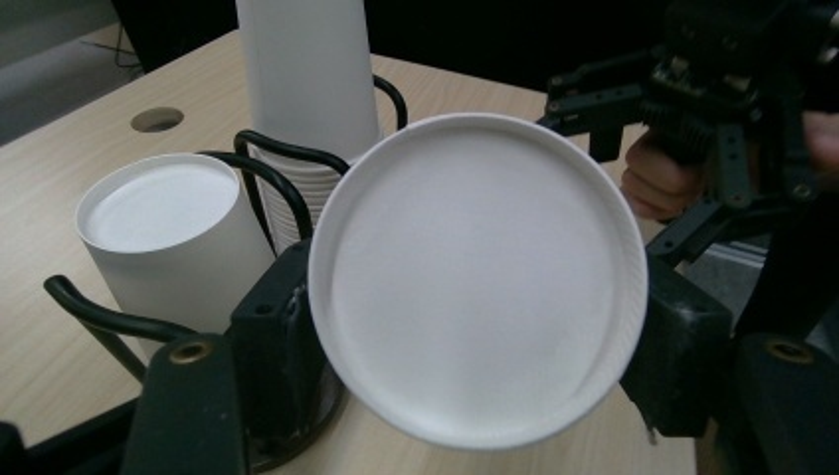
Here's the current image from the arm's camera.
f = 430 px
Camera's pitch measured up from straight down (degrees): 44
